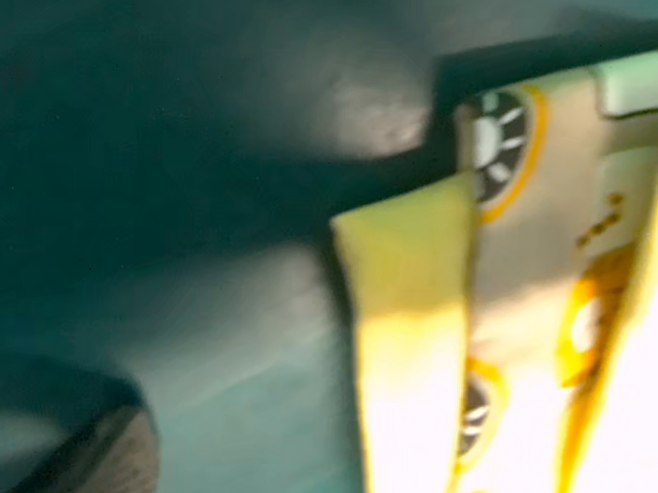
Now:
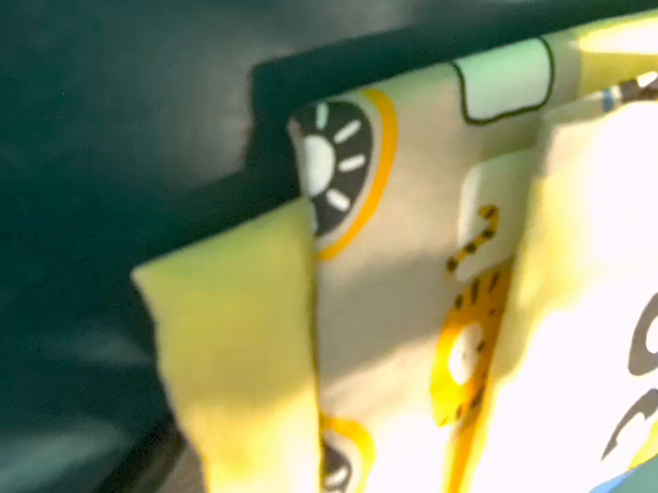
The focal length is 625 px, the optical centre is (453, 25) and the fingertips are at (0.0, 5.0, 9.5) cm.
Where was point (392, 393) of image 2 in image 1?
[526, 348]
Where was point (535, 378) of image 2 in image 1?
[648, 356]
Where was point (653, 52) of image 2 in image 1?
out of view
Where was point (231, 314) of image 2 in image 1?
[407, 258]
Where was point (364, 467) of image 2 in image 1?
[499, 410]
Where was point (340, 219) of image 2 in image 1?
[499, 189]
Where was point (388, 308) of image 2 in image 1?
[530, 272]
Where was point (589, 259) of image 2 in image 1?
out of view
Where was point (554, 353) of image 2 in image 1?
out of view
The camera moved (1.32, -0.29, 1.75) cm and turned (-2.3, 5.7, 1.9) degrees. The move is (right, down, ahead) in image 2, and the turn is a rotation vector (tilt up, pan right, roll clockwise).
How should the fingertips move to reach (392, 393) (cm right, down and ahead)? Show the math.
Same point in image 1: (526, 348)
Lens distortion: small
Without the rotation = (526, 348) rotated by (2.3, -5.7, -1.9) degrees = (473, 313)
Disparity in x = 473 − 392 = 81 px
Pixels from centre = 473 − 453 = 20 px
Depth = (focal length × move right − pixels from centre × move ahead) / disparity = (625 × 1.32 − 20 × 1.75) / 81 = (825 − 35) / 81 = 790 / 81 = 9.8 cm
Right of the camera ≈ -0.9 cm
Down from the camera ≈ 5.4 cm
Offset = (right, down, depth) − fingertips = (-0.9, 5.4, 9.8) − (0.0, 5.0, 9.5) = (-0.9, 0.4, 0.3) cm
Would closing now pinch that exact spot? yes
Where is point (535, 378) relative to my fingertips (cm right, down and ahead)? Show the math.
Same point in image 1: (648, 356)
Lens distortion: small
Without the rotation = (648, 356) rotated by (2.3, -5.7, -1.9) degrees = (588, 311)
Disparity in y = 311 − 378 = -67 px
Pixels from centre = 311 − 25 = 286 px
Depth = (focal length × move down − pixels from centre × move ahead) / disparity = (625 × (-0.29) − 286 × 1.75) / (-67) = (-181.25 − 500.5) / (-67) = -681.75 / (-67) = 10.2 cm
Right of the camera ≈ 1.3 cm
Down from the camera ≈ 5.4 cm
Offset = (right, down, depth) − fingertips = (1.3, 5.4, 10.2) − (0.0, 5.0, 9.5) = (1.3, 0.4, 0.7) cm
Would closing now pinch that exact spot? yes
